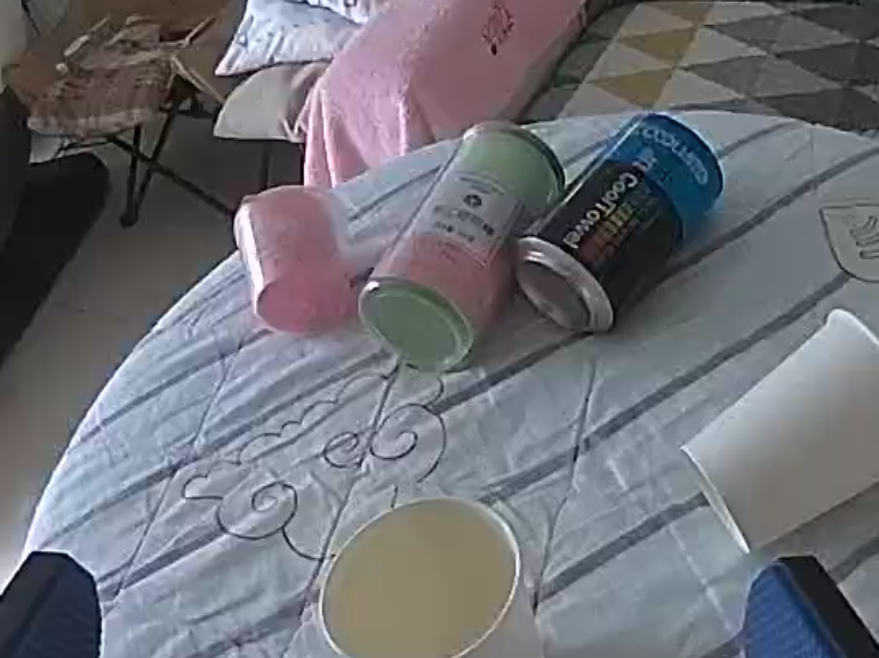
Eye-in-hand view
[request] to bring the green-and-pink canister near (439, 284) to the white paper cup near (431, 603), closer to camera or farther from camera?
[reply] closer
[request] Is the white paper cup near (431, 603) supposed to come closer to the camera or go farther from the camera to get to the pink cup near (285, 232)?
[reply] farther
[request] Is the pink cup near (285, 232) too wide for the fingers, given they open to 2.8 cm? Reply YES or NO.
[reply] YES
